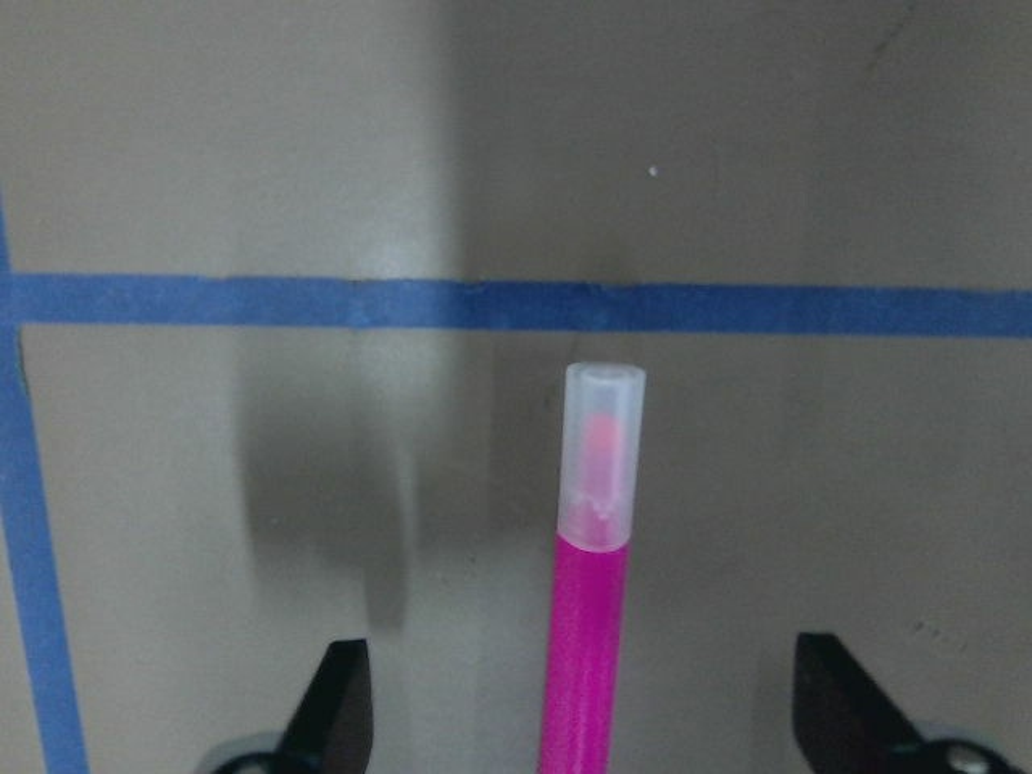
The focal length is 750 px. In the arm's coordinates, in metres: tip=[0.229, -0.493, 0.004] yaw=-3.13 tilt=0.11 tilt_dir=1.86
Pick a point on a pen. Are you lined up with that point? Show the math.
Pen: at (603, 391)
Where the gripper would land: (575, 642)
Offset right in the image ≈ 0.006 m
Offset up in the image ≈ 0.058 m
Image right, in the arm's axes = (cos(yaw), sin(yaw)) = (cos(-3.13), sin(-3.13)) = (-1.000, -0.012)
Image up, in the arm's axes = (-sin(yaw), cos(yaw)) = (0.012, -1.000)
Move = offset right * image right + offset up * image up = 0.006 * (-1.000, -0.012) + 0.058 * (0.012, -1.000) = (-0.005, -0.058) m
New position = tip + move = (0.229, -0.493) + (-0.005, -0.058) = (0.224, -0.551) m
Distance to move = sqrt((-0.005)^2 + (-0.058)^2) = 0.058 m
Lined up (within 0.02 m)? 0.058 >= 0.02, so no
